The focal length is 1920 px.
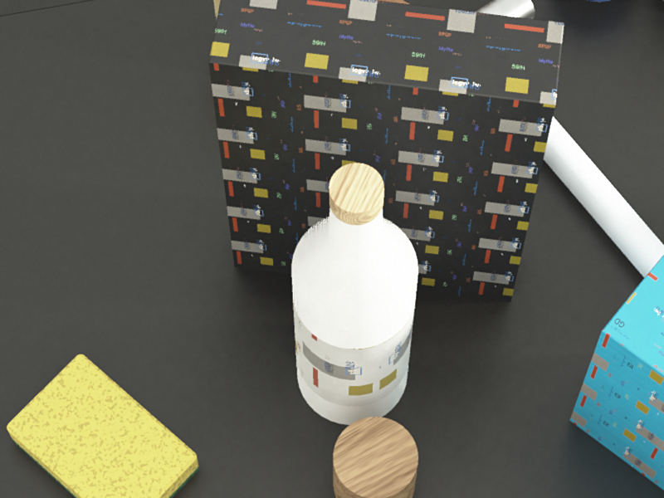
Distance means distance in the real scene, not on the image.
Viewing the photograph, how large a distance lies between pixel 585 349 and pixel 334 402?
18.6 cm

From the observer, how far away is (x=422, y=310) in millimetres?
1344

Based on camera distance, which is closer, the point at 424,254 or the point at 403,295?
the point at 403,295

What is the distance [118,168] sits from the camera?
138.7cm

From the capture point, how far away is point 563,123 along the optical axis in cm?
140.1

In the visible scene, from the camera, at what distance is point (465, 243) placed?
126.3 centimetres

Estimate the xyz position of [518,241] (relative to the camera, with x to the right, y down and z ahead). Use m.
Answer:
(0.121, -0.005, 1.247)

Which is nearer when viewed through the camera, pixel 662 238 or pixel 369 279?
pixel 369 279

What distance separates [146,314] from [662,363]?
38.3cm

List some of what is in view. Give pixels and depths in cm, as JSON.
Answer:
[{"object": "cylinder", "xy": [374, 461], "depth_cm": 123.9}, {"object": "sponge", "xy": [100, 438], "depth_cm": 127.7}]

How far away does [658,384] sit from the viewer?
45.55 inches

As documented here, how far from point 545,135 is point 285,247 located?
10.41 inches

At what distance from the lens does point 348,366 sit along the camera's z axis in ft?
3.944

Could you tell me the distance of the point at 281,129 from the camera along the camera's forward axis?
3.758 feet

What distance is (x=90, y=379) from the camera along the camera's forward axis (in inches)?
50.93

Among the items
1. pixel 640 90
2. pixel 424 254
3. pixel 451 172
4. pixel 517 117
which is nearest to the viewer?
pixel 517 117

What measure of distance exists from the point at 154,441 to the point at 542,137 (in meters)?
0.350

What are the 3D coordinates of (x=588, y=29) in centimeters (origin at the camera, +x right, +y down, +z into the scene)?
(19.1, -16.4, 143.2)
